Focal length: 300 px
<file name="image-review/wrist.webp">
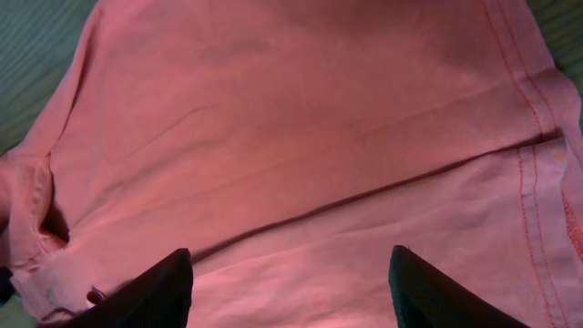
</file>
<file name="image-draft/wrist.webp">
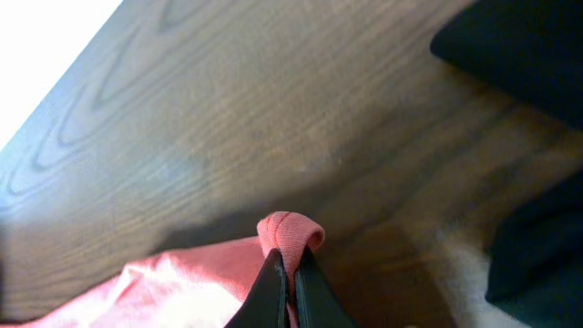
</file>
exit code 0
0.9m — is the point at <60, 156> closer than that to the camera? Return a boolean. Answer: true
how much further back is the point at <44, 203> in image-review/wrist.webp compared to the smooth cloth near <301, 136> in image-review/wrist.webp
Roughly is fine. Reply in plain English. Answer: Seen from the camera, the point at <44, 203> in image-review/wrist.webp lies further off than the smooth cloth near <301, 136> in image-review/wrist.webp by about 0.15m.
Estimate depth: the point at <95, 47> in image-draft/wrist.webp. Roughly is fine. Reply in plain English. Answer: By my estimate, the point at <95, 47> in image-draft/wrist.webp is 0.37m from the camera.
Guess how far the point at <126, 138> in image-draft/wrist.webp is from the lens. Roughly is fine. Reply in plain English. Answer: The distance between the camera and the point at <126, 138> in image-draft/wrist.webp comes out to 0.30m.
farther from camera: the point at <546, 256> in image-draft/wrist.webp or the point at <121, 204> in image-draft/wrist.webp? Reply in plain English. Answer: Seen from the camera, of the point at <546, 256> in image-draft/wrist.webp and the point at <121, 204> in image-draft/wrist.webp the further one is the point at <121, 204> in image-draft/wrist.webp.
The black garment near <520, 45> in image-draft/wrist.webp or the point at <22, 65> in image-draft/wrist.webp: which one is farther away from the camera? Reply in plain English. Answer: Given the black garment near <520, 45> in image-draft/wrist.webp and the point at <22, 65> in image-draft/wrist.webp, the farther one from the lens is the point at <22, 65> in image-draft/wrist.webp.
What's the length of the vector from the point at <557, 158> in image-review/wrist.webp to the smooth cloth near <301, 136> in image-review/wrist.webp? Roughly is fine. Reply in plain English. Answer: The distance separating the point at <557, 158> in image-review/wrist.webp and the smooth cloth near <301, 136> in image-review/wrist.webp is roughly 0.15m.
